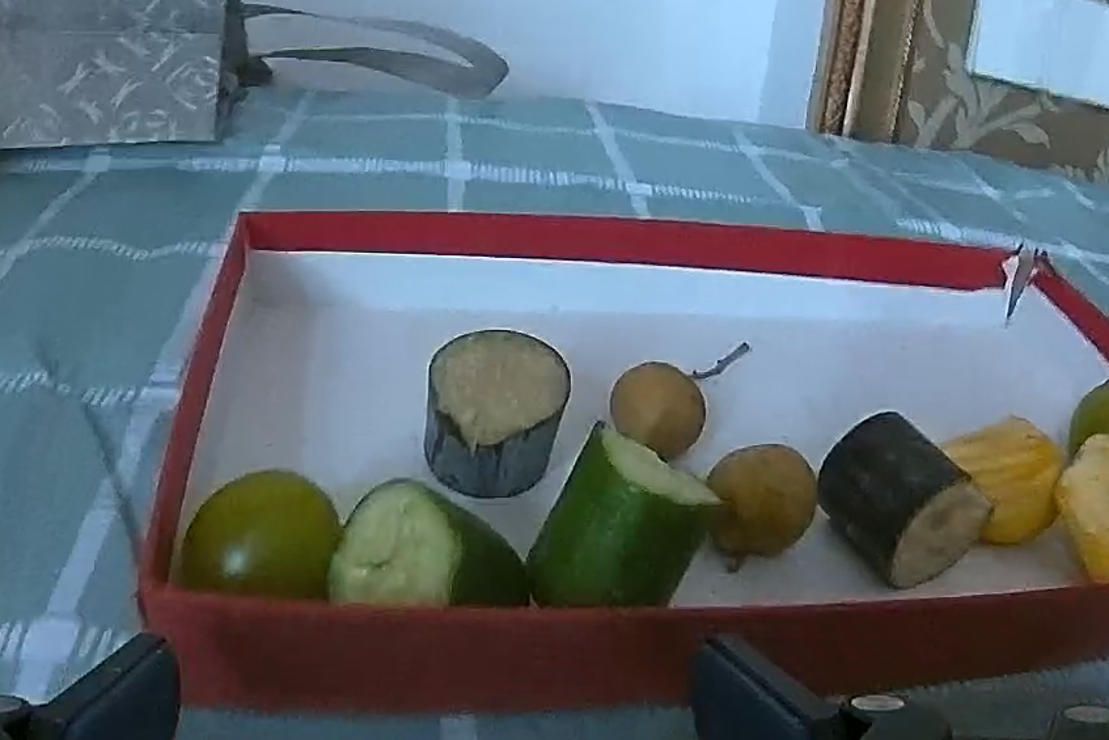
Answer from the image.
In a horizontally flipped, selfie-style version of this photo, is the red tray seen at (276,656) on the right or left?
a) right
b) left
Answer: a
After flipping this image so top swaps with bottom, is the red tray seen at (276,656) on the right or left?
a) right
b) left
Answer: b
